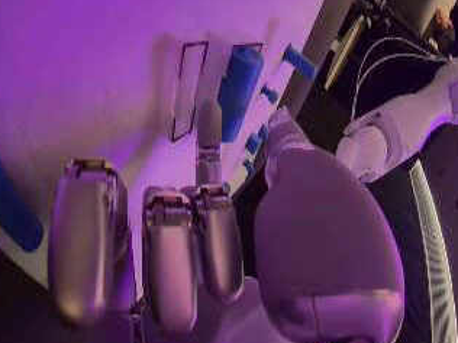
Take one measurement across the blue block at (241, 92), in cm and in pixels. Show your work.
Actual span ≈ 2.4 cm
Endpoints: (221, 86), (253, 96)
Span in the image = sqrt((253 - 221)^2 + (96 - 86)^2) = 34 px
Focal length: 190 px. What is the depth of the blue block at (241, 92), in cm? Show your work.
Distance from the camera = focal length * actual span / span in the image = 190 * 2.4 / 34 = 13.4 cm
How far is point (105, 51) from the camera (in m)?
0.066
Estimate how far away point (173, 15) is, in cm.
8.5
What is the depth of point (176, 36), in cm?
9.5
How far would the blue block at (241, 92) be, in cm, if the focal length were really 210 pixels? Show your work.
Distance from the camera = focal length * actual span / span in the image = 210 * 2.4 / 34 = 14.8 cm
